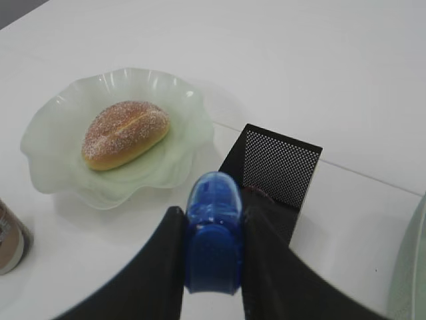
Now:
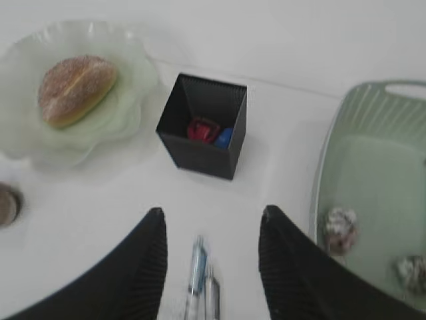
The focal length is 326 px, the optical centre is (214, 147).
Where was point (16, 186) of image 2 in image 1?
[30, 227]
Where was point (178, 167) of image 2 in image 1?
hidden
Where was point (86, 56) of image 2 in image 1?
[146, 102]
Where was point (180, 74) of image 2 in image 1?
[247, 124]
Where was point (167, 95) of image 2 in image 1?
[218, 156]
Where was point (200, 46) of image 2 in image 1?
[259, 115]
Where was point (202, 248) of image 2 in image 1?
out of view
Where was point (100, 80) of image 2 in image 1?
[154, 127]
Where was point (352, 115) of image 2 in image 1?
out of view
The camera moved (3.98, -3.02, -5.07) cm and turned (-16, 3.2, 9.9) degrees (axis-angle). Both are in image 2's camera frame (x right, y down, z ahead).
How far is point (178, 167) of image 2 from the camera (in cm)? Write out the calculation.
Match in image 1: hidden, so can't triangulate
Depth by eye ≈ 40.0 cm
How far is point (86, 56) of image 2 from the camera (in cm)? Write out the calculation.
Match in image 1: (146, 102)
Lens distortion: small
Corrected for the turn = (146, 102) rotated by (16, -3.2, -9.9) degrees = (105, 18)
Parallax in y = 18 - 56 = -38 px
Pixels from centre = 18 - 147 = -129 px
Depth = (focal length × move down - pixels from centre × move ahead) / parallax = (326 × (-3.02) - (-129) × (-5.07)) / (-38) = (-984.52 - 654.03) / (-38) = -1638.55 / (-38) = 43.1 cm
